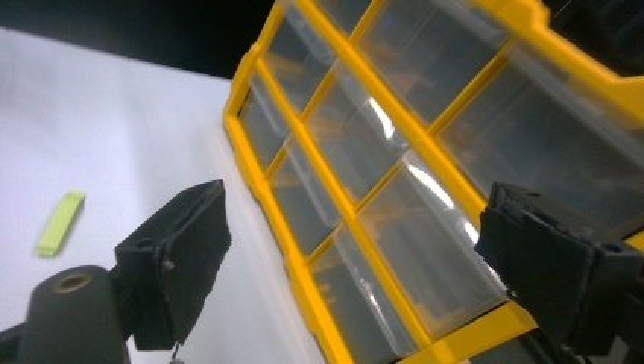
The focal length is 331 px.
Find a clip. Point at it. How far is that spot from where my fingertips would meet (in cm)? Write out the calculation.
Where the fingertips would meet: pixel (346, 206), depth ≈ 11.2 cm
Clip: pixel (60, 222), depth ≈ 26.8 cm
Ahead = object depth - fingertip depth = 26.8 - 11.2 = 15.6 cm
Right of the fingertips ≈ -22.2 cm
Down from the fingertips ≈ 2.4 cm
Distance = √(ahead² + right² + down²) = √(15.6² + (-22.2)² + 2.4²) = 27.2 cm
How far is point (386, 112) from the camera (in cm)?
26.6
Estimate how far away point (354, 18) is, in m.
0.301
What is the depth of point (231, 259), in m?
0.340
